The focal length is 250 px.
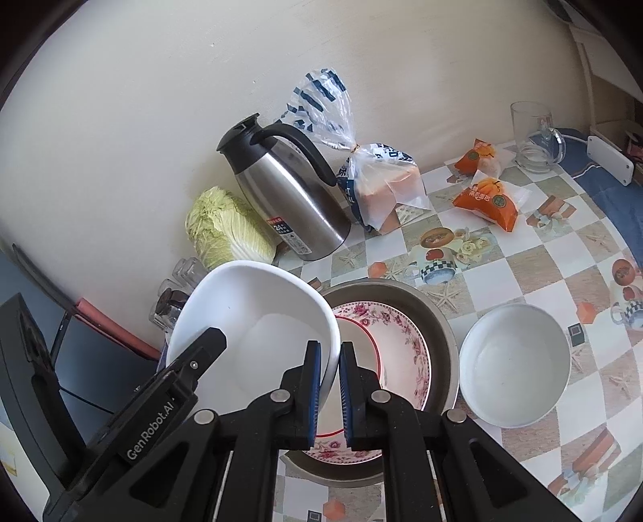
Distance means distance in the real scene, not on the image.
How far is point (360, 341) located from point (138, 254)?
0.821 meters

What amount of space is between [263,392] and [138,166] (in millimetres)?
613

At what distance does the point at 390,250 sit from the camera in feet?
1.218

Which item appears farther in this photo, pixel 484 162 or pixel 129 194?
pixel 129 194

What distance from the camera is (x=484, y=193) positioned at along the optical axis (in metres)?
0.281

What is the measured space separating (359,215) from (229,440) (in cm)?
35.0

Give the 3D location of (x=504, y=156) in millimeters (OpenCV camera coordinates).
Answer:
(318, -225, 309)

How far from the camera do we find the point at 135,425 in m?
0.064

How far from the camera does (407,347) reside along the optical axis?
238 mm

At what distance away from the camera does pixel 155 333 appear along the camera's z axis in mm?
1153

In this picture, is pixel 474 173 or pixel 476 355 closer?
pixel 476 355

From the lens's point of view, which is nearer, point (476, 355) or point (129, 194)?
point (476, 355)

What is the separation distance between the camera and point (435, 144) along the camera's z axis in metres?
0.401

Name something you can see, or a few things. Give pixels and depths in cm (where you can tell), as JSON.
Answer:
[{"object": "smaller white bowl", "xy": [515, 363], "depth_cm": 18.7}, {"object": "basin", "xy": [438, 317], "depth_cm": 21.4}, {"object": "floral red-rimmed plate", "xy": [398, 349], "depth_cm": 24.7}, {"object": "glass mug", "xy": [533, 137]}]

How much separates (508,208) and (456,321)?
0.177 meters

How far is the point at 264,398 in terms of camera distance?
7.5 cm

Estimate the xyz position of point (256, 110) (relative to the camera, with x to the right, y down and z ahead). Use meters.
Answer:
(-0.127, -0.320, 0.362)

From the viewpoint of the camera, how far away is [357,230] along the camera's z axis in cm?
44.5
